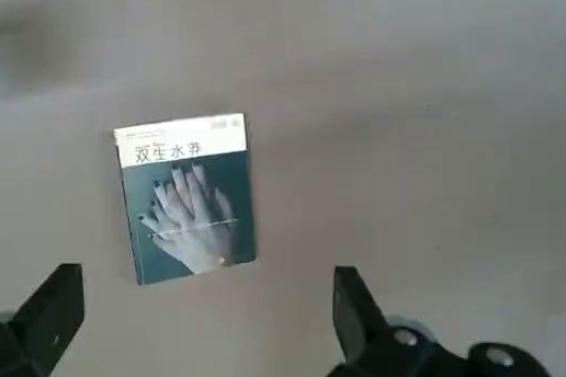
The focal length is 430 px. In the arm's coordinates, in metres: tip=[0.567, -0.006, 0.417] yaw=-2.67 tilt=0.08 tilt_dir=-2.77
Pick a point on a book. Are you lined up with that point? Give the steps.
Book: pixel (185, 180)
Spot straight below the gripper: (206, 131)
Error right in the picture: about -0.028 m
Error up in the picture: about -0.063 m
Picture right, in the arm's axes = (cos(yaw), sin(yaw)) = (cos(-2.67), sin(-2.67)) = (-0.891, -0.454)
Picture up, in the arm's axes = (-sin(yaw), cos(yaw)) = (0.454, -0.891)
Move = error right * picture right + error up * picture up = -0.028 * (-0.891, -0.454) + (-0.063) * (0.454, -0.891) = (-0.004, 0.069) m
Goal = tip + move = (0.567, -0.006) + (-0.004, 0.069) = (0.563, 0.063) m
Distance to move = sqrt((-0.004)^2 + 0.069^2) = 0.069 m
Lined up (within 0.02 m)? 0.069 >= 0.02, so no
